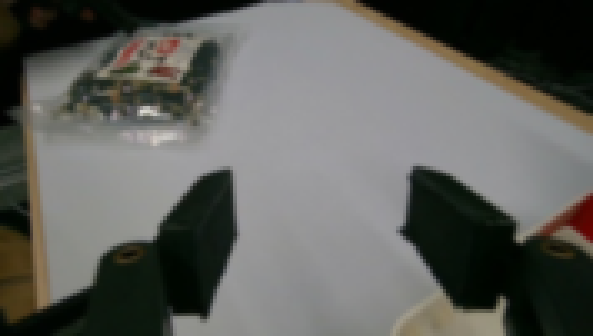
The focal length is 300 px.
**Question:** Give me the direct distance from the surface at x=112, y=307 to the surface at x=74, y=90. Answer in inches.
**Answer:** 14.8

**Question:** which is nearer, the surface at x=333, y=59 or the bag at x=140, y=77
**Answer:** bag at x=140, y=77

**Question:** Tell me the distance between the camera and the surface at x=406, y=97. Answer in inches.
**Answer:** 14.6

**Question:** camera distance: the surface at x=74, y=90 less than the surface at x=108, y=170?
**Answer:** no

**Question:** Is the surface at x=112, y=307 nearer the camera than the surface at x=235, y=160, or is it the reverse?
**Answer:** surface at x=112, y=307

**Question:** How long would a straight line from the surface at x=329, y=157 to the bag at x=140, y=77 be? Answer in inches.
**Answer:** 9.4

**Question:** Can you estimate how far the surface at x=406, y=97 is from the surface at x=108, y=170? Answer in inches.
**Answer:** 13.3

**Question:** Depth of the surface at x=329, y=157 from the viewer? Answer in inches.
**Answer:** 11.8

